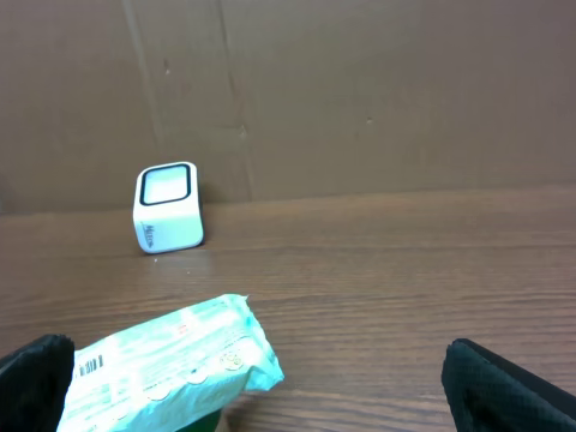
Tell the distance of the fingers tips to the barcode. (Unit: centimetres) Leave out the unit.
15.8
